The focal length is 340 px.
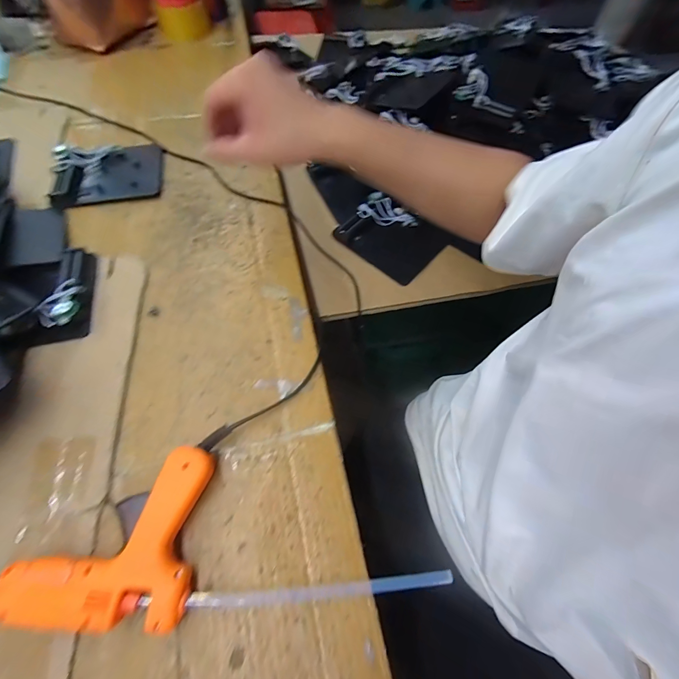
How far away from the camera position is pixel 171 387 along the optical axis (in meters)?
0.316

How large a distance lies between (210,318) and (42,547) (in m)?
0.219

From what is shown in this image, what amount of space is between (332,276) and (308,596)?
1.063ft

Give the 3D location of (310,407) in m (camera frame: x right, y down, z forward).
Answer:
(-0.027, 0.063, 0.311)

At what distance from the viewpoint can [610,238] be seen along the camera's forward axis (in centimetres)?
17.3

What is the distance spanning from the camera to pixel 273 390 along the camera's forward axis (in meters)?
0.316

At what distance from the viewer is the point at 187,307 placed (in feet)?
1.172

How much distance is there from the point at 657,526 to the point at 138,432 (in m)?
0.353

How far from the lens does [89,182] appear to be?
0.438 m

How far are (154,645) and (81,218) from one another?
1.459 ft

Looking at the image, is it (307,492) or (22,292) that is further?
(22,292)

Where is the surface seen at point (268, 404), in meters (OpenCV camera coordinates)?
(-0.066, 0.060, 0.309)

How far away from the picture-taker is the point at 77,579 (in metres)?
0.218

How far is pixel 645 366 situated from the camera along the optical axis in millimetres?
153

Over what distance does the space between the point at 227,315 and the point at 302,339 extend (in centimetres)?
8.5

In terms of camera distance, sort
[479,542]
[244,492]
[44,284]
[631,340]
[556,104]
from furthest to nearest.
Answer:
[556,104] → [44,284] → [479,542] → [244,492] → [631,340]

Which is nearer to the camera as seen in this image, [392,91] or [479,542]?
[479,542]

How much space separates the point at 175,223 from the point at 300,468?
0.336m

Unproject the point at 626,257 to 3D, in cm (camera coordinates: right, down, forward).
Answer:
(14.0, -4.0, 16.3)

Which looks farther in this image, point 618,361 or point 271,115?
point 271,115

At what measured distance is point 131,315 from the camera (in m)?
0.348

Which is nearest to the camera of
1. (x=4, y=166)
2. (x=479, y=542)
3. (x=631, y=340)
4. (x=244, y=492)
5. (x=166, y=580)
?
(x=631, y=340)

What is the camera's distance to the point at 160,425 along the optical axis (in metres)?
0.297
